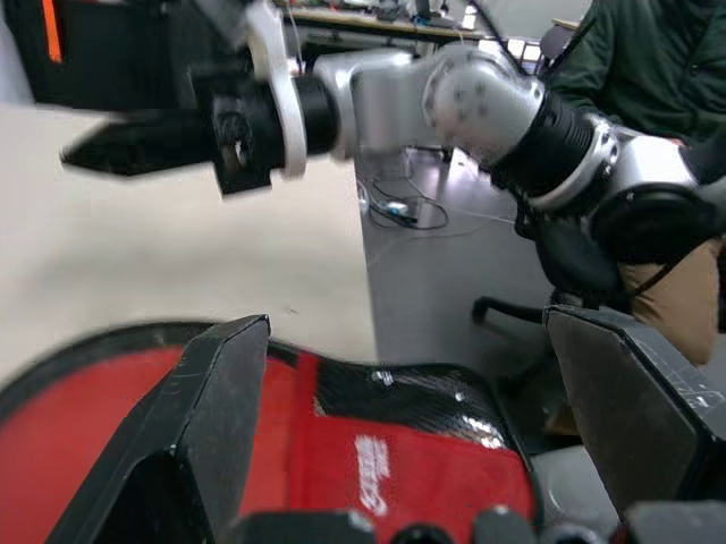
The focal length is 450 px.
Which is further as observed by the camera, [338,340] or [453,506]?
[338,340]

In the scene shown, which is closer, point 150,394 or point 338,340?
point 150,394

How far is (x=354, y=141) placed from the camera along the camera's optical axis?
0.809 feet

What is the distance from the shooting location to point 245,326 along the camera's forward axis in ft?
0.299

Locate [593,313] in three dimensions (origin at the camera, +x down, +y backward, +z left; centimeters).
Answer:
(0.8, -9.4, -4.9)

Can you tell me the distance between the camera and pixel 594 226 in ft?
0.917

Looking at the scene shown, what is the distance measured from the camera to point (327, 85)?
0.765 feet

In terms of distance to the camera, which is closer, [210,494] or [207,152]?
[210,494]

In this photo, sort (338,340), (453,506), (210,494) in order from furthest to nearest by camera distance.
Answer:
(338,340) > (453,506) > (210,494)

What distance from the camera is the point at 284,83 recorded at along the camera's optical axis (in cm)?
21.4

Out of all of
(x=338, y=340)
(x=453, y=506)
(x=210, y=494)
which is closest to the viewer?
(x=210, y=494)

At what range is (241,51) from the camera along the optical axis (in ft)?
0.697

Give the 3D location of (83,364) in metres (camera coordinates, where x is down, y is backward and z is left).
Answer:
(0.049, -0.242, 0.152)

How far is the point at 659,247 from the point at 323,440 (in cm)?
22.8

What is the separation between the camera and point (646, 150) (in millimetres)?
262

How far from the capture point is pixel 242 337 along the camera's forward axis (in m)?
0.087

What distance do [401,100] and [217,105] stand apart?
0.314ft

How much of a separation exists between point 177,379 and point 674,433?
7.4cm

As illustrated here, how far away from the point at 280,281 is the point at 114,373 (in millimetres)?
137

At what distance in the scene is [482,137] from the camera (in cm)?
25.0

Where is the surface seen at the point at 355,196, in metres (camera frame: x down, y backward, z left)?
(-0.083, -0.474, 0.007)

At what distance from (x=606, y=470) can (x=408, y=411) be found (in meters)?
0.175

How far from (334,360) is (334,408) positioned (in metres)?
0.034
